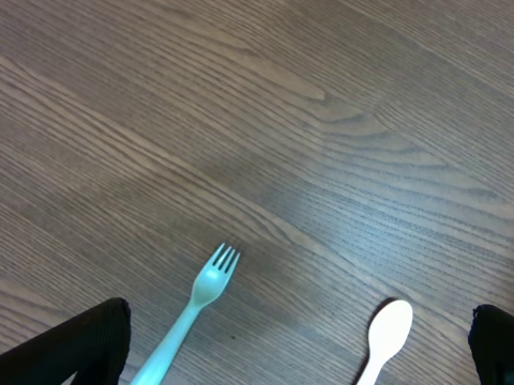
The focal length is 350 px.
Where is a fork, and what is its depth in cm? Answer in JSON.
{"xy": [214, 274], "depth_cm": 29.8}
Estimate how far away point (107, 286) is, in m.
0.299
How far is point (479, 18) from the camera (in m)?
0.343
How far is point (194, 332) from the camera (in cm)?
29.9
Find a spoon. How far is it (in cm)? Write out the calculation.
Pixel: (391, 324)
Edge pixels: (369, 338), (399, 348)
Span in the image = sqrt((399 - 369)**2 + (348 - 338)**2) = 32 px
Real span ~ 2.8 cm
Distance from the camera = focal length * real span / span in the image = 350 * 2.8 / 32 = 30.6 cm
